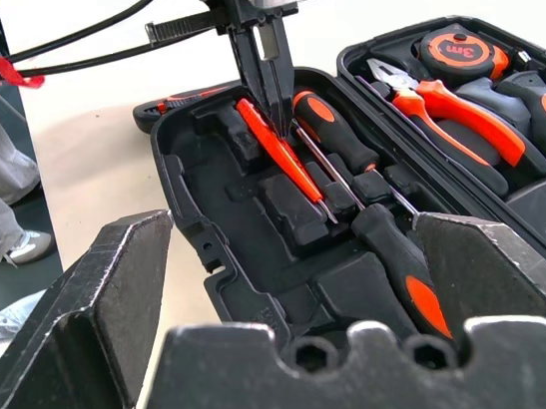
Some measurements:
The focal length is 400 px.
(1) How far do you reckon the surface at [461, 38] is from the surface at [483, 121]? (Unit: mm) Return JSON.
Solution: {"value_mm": 91}
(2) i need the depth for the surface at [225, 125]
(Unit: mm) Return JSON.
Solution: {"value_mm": 263}
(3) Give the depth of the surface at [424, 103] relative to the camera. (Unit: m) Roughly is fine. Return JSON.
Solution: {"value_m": 0.26}
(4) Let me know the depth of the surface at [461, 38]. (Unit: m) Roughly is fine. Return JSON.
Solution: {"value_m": 0.29}
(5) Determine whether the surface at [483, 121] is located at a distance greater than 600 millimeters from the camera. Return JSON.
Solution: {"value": false}
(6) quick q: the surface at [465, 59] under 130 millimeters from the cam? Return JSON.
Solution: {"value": false}
